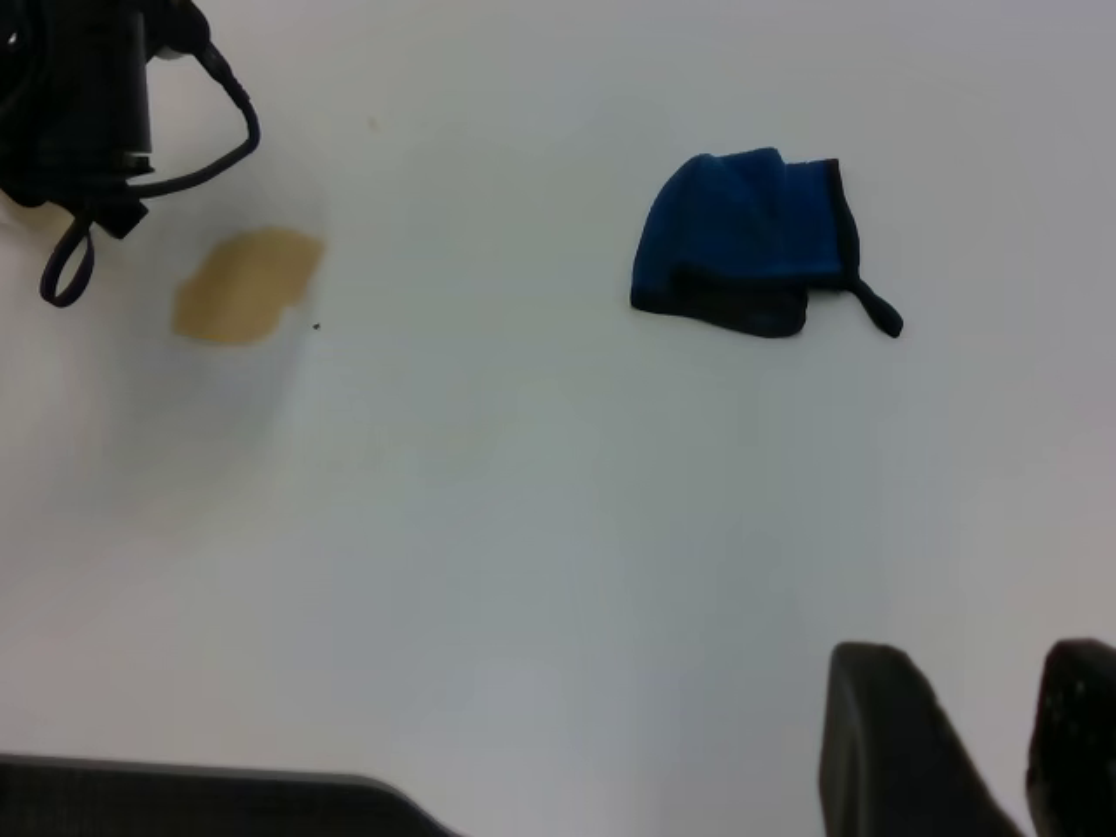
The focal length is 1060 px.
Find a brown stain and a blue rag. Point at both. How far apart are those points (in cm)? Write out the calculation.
Brown stain: pixel (257, 274), depth ≈ 62.8 cm
Blue rag: pixel (750, 231), depth ≈ 61.2 cm
Offset across the image ≈ 28.9 cm
Depth offset = 62.8 − 61.2 = 1.6 cm
Total distance = √(offset across the image² + depth offset²) = √(28.9² + 1.6²) = 28.9 cm
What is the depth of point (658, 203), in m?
0.618
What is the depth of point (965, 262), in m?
0.614
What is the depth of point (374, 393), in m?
0.580
